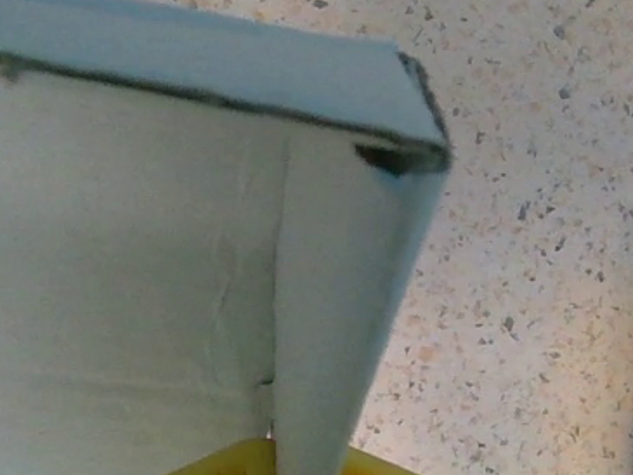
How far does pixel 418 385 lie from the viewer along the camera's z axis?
184mm

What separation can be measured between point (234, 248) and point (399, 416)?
2.73 inches

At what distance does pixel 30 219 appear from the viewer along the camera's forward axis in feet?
0.445

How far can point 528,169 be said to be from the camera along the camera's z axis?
194 mm

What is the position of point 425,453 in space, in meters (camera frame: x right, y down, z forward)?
(0.029, 0.058, 0.186)

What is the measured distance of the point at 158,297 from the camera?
146mm

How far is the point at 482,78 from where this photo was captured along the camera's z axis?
0.187 meters

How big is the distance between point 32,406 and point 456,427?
0.111 m

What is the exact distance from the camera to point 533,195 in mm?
195

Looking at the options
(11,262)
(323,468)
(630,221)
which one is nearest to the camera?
(323,468)

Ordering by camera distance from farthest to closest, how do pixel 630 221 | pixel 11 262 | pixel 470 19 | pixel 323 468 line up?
pixel 630 221
pixel 470 19
pixel 11 262
pixel 323 468

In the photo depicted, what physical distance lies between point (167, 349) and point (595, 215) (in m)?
0.131

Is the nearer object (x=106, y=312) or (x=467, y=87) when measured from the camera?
(x=106, y=312)

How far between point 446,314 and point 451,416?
0.028 metres

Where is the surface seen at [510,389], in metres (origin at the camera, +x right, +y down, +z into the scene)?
(0.055, 0.043, 0.196)

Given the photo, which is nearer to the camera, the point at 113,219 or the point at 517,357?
the point at 113,219

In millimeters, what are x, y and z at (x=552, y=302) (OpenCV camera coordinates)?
(68, 19, 200)

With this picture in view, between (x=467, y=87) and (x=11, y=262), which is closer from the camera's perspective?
(x=11, y=262)

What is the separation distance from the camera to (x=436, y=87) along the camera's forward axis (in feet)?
0.596

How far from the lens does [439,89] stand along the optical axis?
18.2 cm

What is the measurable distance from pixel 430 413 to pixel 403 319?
28mm

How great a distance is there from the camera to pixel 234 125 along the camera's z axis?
0.143m
